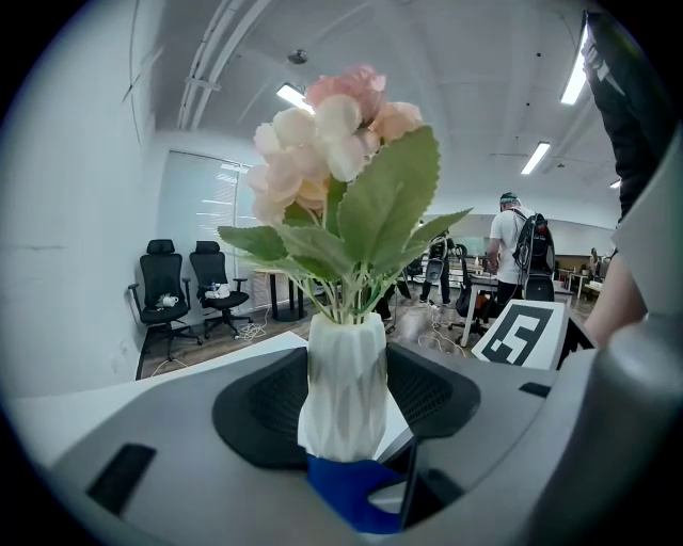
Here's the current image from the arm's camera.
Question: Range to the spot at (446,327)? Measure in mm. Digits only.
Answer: 1957

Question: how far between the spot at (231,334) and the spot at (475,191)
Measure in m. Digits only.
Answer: 5.821

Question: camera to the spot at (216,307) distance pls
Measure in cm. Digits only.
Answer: 151.0

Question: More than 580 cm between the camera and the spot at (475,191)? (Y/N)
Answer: N

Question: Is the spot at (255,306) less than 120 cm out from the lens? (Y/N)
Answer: N

